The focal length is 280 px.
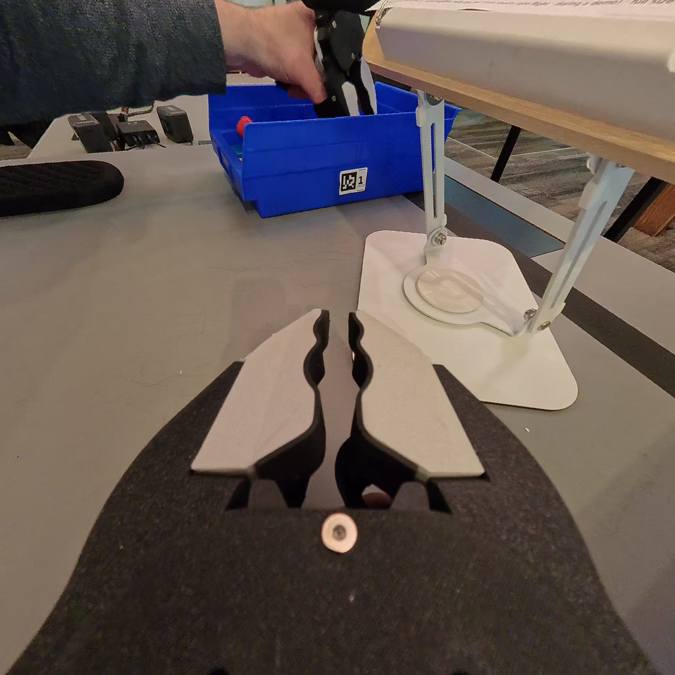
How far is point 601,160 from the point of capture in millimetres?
120

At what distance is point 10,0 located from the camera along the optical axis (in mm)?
229

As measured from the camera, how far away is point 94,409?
0.188 meters

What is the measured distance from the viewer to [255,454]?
0.214 ft

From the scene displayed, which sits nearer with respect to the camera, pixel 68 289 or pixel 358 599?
pixel 358 599

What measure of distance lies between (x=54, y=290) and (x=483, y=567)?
1.201 ft

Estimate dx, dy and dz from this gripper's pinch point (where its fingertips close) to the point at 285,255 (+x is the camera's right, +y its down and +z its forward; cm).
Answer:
(-5.9, -8.1, 17.3)

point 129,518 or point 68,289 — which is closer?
point 129,518

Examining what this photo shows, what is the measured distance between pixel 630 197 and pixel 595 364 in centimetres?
321.2

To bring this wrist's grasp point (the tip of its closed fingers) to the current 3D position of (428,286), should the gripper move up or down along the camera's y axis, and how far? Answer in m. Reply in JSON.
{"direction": "up", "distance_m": 0.038}

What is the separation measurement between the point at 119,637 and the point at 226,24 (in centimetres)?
46.3

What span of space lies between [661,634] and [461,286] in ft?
0.769

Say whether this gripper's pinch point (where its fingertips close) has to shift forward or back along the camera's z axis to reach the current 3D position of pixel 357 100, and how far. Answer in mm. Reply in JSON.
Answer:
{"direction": "forward", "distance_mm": 258}

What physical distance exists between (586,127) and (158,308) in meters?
0.298

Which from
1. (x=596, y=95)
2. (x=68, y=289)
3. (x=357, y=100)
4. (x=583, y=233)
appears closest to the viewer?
(x=596, y=95)

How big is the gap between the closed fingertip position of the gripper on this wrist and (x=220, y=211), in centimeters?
32.2

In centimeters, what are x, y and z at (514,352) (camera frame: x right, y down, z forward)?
(14.4, 1.2, 23.0)

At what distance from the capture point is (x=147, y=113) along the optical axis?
0.851 metres

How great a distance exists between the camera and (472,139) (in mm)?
3192

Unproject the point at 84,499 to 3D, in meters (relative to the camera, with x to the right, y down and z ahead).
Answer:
(-0.137, 0.088, 0.154)

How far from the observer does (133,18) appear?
0.266 m

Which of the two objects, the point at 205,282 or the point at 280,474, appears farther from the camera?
the point at 205,282

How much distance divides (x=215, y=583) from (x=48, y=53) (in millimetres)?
434

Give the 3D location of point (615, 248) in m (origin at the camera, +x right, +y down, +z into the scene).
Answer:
(0.346, -0.112, 0.353)

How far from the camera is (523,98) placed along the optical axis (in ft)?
0.415

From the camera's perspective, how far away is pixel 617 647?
1.61 inches

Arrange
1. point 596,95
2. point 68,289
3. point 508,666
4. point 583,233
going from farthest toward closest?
1. point 68,289
2. point 583,233
3. point 596,95
4. point 508,666
